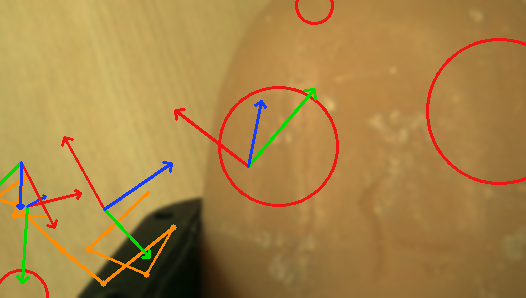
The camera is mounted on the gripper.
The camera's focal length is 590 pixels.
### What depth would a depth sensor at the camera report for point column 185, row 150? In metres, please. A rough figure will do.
0.16m

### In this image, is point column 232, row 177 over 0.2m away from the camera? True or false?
false

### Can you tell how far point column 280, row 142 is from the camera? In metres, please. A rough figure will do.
0.07m

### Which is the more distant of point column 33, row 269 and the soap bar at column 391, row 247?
point column 33, row 269

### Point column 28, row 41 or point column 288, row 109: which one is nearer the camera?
point column 288, row 109

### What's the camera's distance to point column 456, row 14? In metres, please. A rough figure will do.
0.07m

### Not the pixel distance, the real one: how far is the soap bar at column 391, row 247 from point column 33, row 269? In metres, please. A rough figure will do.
0.12m

